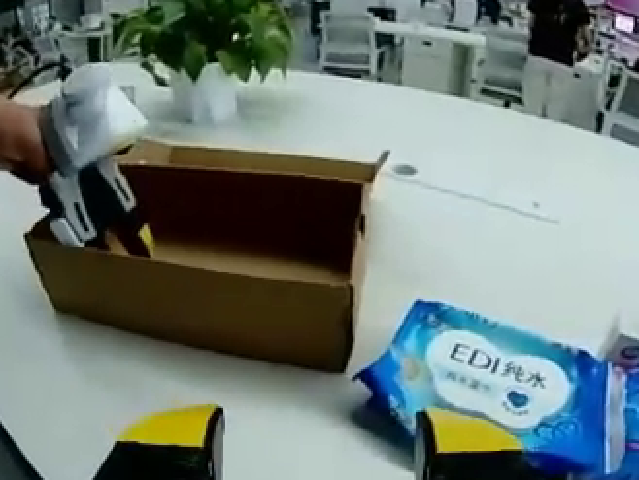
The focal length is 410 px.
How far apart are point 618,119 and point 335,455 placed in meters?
2.667

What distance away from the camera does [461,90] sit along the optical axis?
317.0cm

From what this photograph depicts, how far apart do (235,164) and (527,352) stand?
0.449 m

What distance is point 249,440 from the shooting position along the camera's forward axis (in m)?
0.256

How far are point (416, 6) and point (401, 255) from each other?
5.278 metres

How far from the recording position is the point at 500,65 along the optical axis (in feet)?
9.149

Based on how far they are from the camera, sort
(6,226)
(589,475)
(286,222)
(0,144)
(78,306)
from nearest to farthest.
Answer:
(589,475)
(0,144)
(78,306)
(286,222)
(6,226)

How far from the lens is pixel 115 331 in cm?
33.2

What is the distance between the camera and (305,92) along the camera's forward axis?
1042mm

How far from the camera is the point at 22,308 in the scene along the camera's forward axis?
342 millimetres

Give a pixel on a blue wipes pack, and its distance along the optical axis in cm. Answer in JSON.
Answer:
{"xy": [504, 381], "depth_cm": 25.1}

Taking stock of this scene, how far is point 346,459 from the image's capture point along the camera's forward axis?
246 millimetres

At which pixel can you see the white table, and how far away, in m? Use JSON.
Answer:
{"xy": [533, 245], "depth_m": 0.459}

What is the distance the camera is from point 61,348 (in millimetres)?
307

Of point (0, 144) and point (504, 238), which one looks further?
point (504, 238)

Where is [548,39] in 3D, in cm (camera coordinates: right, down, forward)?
(155.9, -133.4, 222.7)

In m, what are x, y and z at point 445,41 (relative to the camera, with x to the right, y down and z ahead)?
(0.999, -1.548, 2.856)

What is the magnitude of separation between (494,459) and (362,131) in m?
0.749

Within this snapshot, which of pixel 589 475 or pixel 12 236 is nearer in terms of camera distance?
pixel 589 475
